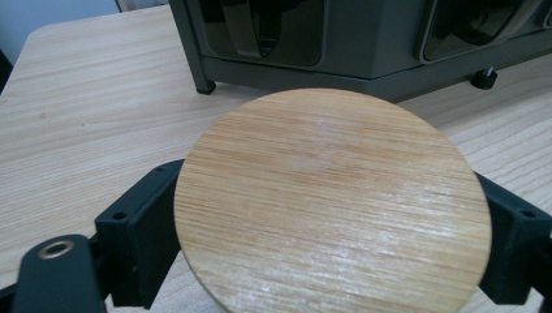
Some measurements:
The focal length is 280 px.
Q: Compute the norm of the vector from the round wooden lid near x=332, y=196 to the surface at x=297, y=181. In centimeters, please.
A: Around 0.9cm
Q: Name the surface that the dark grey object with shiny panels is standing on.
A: a pale tabletop
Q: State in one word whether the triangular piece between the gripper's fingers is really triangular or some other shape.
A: Round
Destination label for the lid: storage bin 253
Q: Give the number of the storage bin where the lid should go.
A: bin 253
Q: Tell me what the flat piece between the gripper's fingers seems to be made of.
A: It seems to be made of light wood with a visible grain.
